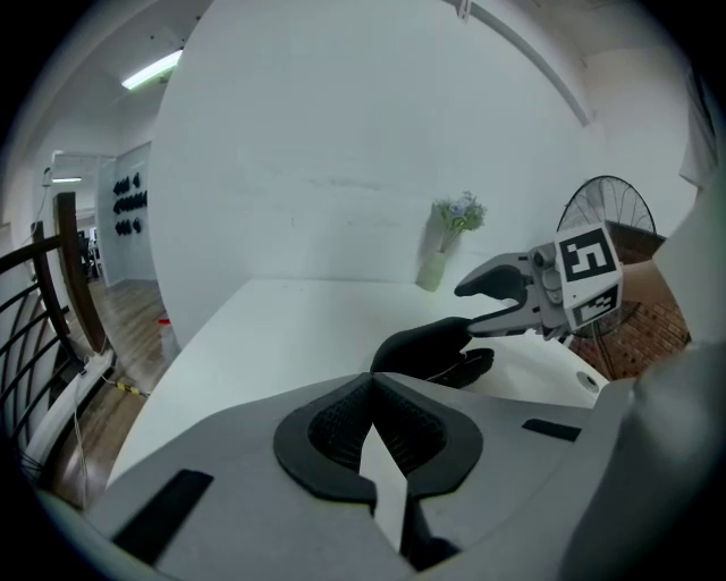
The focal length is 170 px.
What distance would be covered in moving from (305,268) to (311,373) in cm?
34.3

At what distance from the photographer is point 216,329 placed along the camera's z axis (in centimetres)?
24.0

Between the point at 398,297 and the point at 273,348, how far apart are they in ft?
1.061

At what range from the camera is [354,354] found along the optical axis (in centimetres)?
25.2

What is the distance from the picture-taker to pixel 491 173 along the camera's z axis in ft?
1.537

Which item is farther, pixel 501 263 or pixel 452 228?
pixel 452 228

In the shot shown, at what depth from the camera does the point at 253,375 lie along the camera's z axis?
185mm

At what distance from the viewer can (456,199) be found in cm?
48.6

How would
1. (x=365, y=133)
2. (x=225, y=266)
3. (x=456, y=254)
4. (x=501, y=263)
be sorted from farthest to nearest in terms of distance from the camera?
(x=456, y=254)
(x=225, y=266)
(x=365, y=133)
(x=501, y=263)

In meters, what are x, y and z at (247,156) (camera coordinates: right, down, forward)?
(-0.315, -0.355, 0.334)

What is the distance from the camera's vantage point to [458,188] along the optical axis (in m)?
0.475

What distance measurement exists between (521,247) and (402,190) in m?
0.636

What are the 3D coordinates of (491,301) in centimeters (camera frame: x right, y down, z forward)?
(42.4, 4.2, 50.5)

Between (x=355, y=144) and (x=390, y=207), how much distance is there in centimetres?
19.9

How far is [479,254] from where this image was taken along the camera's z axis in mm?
583

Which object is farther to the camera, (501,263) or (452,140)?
(452,140)

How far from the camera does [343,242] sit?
478 mm
